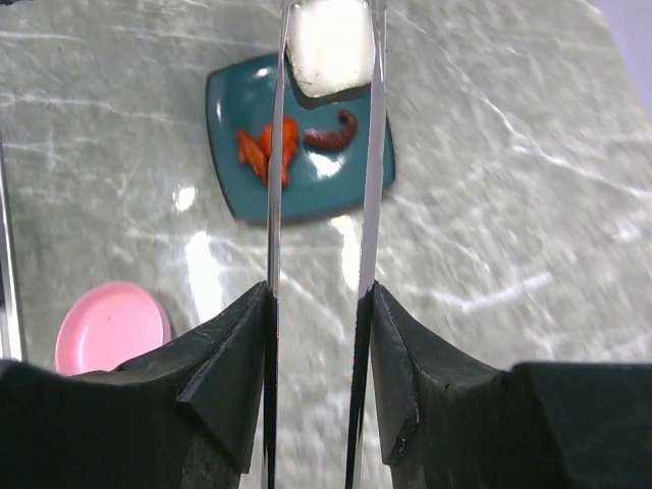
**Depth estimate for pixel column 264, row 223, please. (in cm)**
42.1 cm from the camera.

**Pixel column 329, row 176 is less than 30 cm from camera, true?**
no

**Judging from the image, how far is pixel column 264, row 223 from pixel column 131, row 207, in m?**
About 0.143 m.

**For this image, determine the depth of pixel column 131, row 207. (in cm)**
I'd estimate 42.4 cm.

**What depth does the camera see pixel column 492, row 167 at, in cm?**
Pixel column 492, row 167 sits about 43.4 cm away.

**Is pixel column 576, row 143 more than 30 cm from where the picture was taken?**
yes

